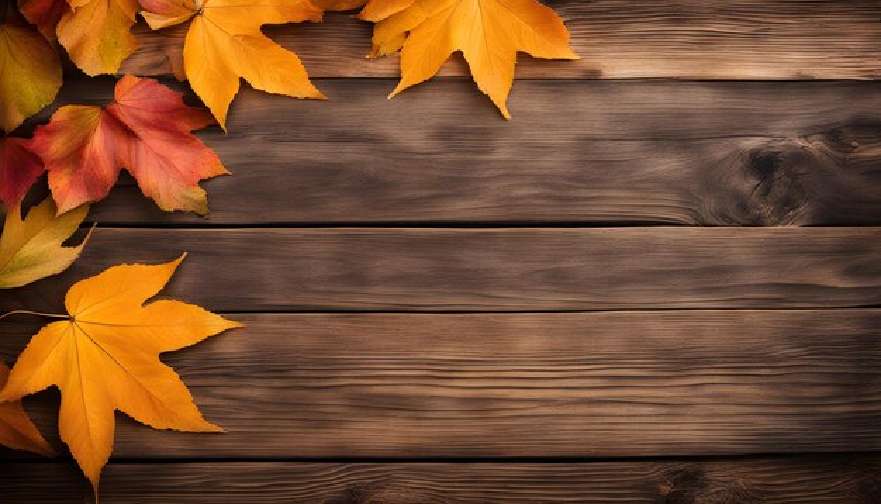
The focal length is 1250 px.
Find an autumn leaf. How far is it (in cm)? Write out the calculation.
Position in the image: (130, 147)
Edges: (33, 147), (213, 151)
Size in pixels = √((213 - 33)² + (151 - 147)²) = 180 px
True size ≈ 9.5 cm
Distance from the camera = focal length · true size / size in pixels = 1250 · 9.5 / 180 = 66.0 cm
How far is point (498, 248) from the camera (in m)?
0.685
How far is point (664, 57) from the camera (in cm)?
69.3
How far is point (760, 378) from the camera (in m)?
0.687
